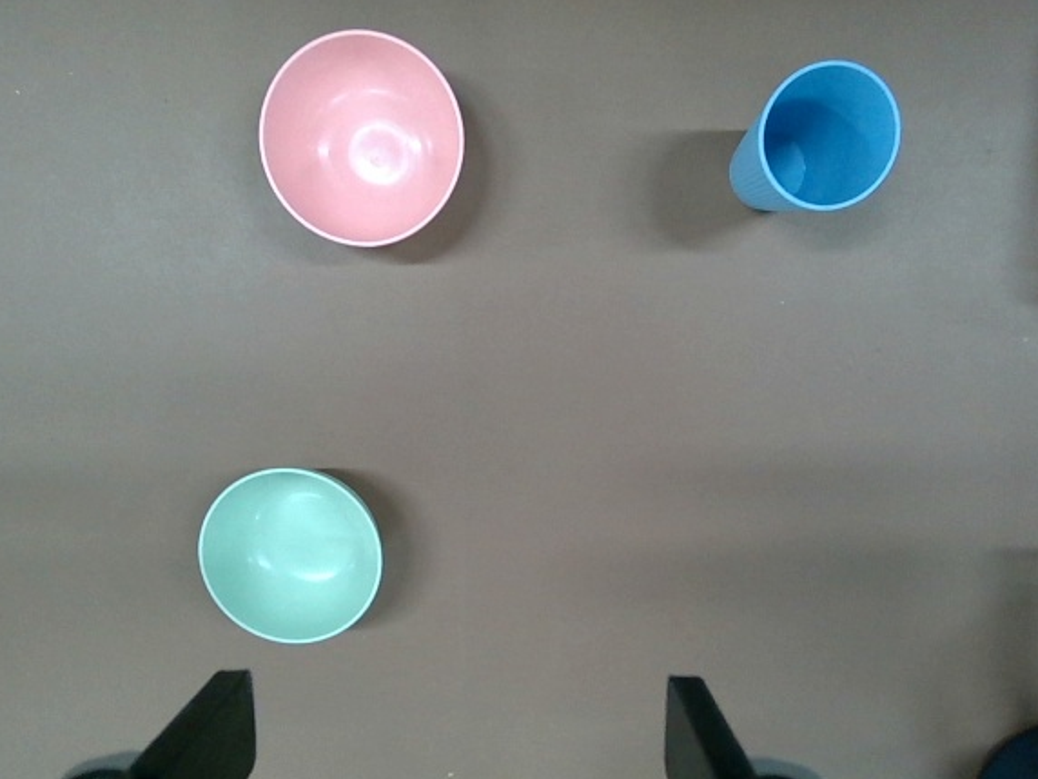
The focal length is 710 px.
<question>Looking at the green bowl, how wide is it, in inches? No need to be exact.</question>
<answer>5</answer>
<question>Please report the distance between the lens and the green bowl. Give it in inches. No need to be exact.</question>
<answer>22</answer>
